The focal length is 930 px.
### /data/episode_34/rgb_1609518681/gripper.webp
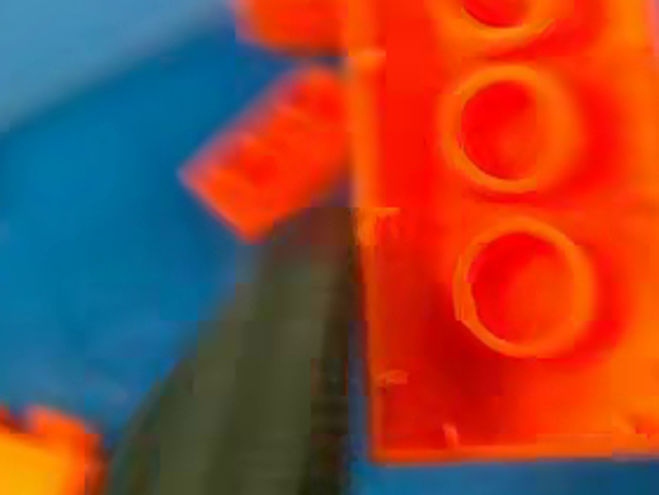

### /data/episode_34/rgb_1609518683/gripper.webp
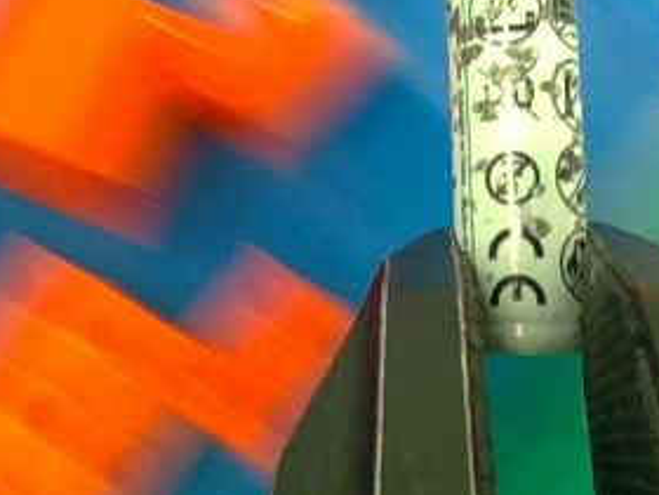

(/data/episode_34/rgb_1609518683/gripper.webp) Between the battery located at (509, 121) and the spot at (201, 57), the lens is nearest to the battery located at (509, 121).
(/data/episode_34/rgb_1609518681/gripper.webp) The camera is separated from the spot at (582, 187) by 3.6 inches.
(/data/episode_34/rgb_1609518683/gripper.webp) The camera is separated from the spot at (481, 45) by 3.8 inches.
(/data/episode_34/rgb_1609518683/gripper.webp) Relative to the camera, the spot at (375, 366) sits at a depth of 2.9 inches.
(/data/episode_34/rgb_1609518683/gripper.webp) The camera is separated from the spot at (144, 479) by 5.7 inches.
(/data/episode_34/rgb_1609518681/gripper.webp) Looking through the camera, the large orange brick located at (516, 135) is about 3.7 inches away.
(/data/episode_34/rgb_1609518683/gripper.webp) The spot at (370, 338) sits 3.1 inches from the camera.
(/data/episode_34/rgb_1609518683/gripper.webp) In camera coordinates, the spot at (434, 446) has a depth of 2.6 inches.
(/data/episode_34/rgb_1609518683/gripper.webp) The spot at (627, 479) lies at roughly 2.9 inches from the camera.
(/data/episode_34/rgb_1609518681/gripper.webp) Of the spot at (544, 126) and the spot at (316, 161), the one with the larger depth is the spot at (316, 161).
